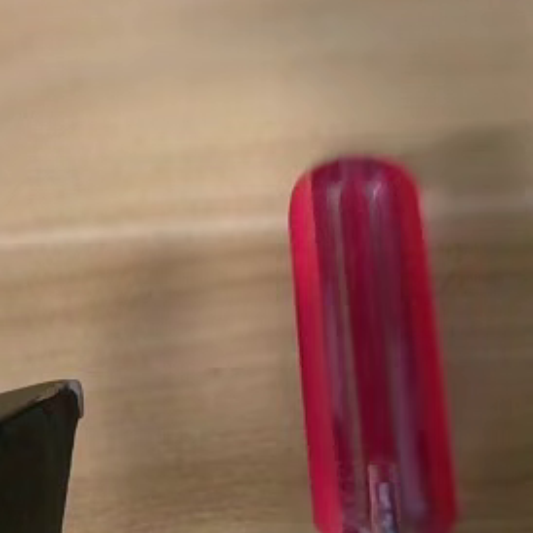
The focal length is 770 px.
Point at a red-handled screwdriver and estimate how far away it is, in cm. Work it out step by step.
Pixel: (370, 425)
Edges: (308, 441), (448, 426)
Span in the image = √((448 - 308)² + (441 - 426)²) = 141 px
Physical span ≈ 2.1 cm
Distance = focal length × physical span / span in the image = 770 × 2.1 / 141 = 11.5 cm
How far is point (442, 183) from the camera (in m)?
0.137
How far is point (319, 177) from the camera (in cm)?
12.7
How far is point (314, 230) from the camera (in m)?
0.126
